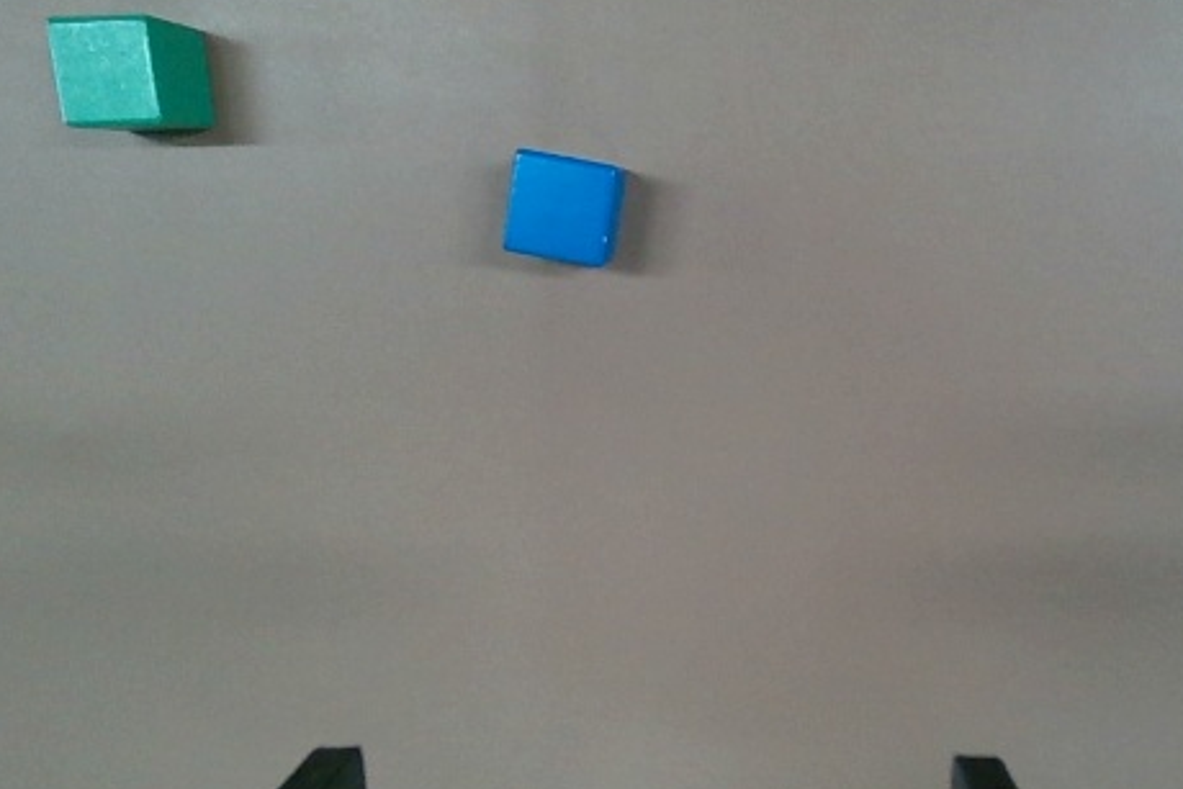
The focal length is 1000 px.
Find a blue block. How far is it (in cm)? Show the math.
Position in the image: (564, 209)
Edges: (509, 200), (625, 219)
Apparent span = sqrt((625 - 509)**2 + (219 - 200)**2) = 118 px
Physical span ~ 5.6 cm
Distance from the camera = focal length * physical span / apparent span = 1000 * 5.6 / 118 = 47.5 cm
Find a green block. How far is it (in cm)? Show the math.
Position in the image: (135, 70)
Edges: (131, 16), (131, 132)
Apparent span = 132 - 16 = 116 px
Physical span ~ 5.2 cm
Distance from the camera = focal length * physical span / apparent span = 1000 * 5.2 / 116 = 44.8 cm
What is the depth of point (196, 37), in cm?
49.7
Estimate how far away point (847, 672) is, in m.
0.578
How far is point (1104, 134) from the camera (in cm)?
50.9
